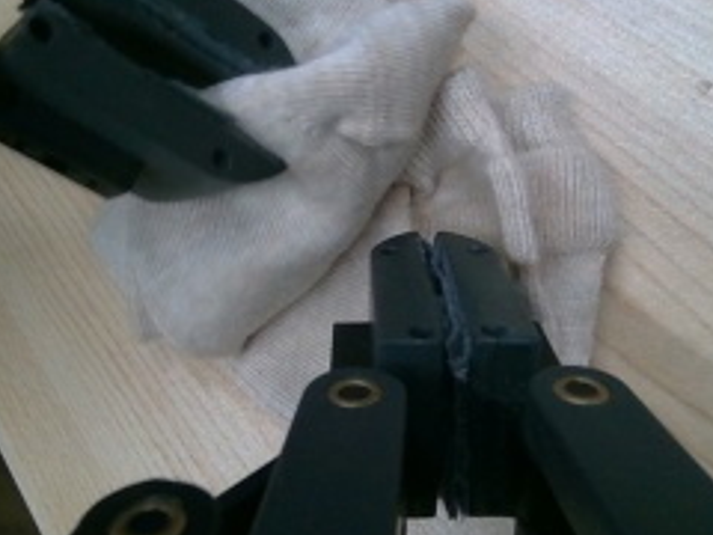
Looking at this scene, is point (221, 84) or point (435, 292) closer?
point (435, 292)

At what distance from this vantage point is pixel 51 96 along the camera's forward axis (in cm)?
7.9

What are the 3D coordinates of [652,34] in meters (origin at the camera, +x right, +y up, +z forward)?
(0.055, 0.043, 0.116)

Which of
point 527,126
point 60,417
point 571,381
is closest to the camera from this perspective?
point 571,381

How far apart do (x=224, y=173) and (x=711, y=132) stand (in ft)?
0.269

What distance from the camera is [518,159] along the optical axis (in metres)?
0.104

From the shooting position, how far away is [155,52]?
9.7 cm

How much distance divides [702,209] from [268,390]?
8.2 centimetres

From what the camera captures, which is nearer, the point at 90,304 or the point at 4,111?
the point at 4,111

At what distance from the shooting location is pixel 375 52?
0.094 meters

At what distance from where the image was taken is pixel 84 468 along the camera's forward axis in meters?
0.148

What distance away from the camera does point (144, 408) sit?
0.476 feet

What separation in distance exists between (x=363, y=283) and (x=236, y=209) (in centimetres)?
2.6

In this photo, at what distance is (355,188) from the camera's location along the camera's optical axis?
106mm

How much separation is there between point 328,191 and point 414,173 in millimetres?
15

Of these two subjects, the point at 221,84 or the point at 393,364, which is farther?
the point at 221,84

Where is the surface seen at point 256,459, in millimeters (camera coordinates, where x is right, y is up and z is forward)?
(-19, -37, 128)

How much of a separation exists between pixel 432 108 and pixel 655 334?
0.170 ft

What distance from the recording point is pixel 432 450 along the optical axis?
0.218ft

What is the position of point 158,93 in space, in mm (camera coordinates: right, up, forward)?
(-27, 24, 87)

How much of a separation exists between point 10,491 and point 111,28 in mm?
188

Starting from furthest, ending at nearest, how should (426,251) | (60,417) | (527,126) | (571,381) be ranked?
(60,417) > (527,126) > (426,251) > (571,381)

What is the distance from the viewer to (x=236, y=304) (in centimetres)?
11.9
